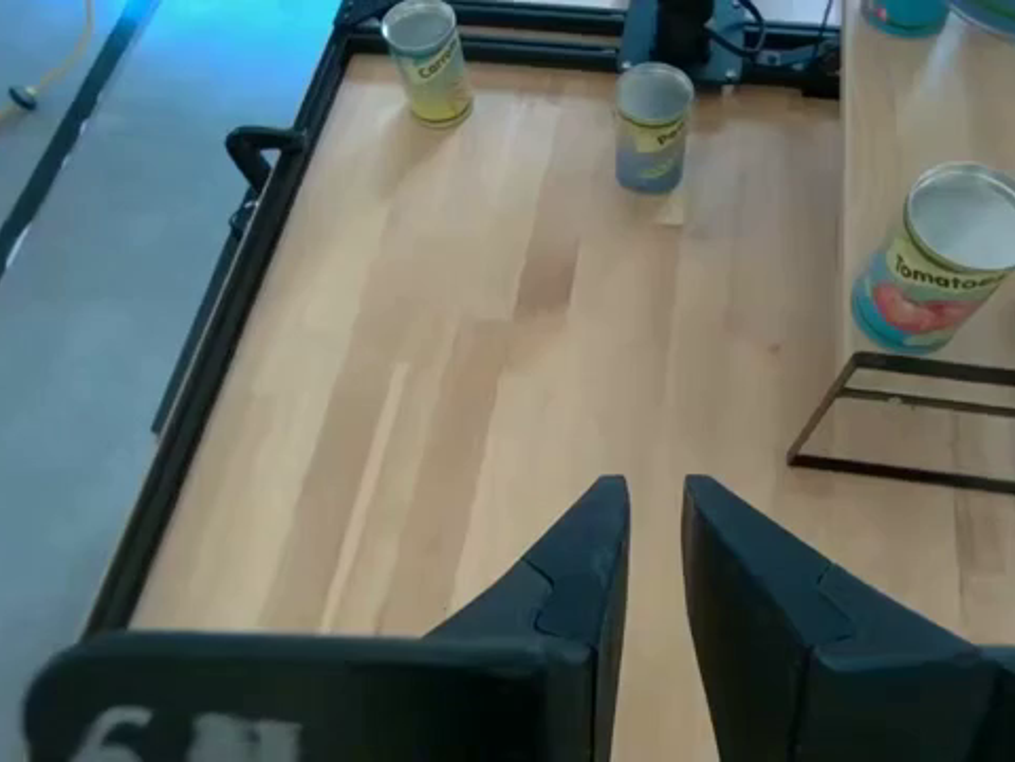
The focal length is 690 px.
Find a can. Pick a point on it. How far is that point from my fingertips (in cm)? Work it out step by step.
Where the fingertips would meet: pixel (651, 508), depth ≈ 11.0 cm
Can: pixel (965, 240), depth ≈ 34.9 cm
Ahead = object depth − fingertip depth = 34.9 − 11.0 = 23.9 cm
Right of the fingertips ≈ 18.4 cm
Down from the fingertips ≈ -9.5 cm
Total distance = √(ahead² + right² + down²) = √(23.9² + 18.4² + (-9.5)²) = 31.6 cm
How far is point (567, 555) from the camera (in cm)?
7.6
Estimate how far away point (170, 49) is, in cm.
196.9
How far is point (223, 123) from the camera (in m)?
1.834
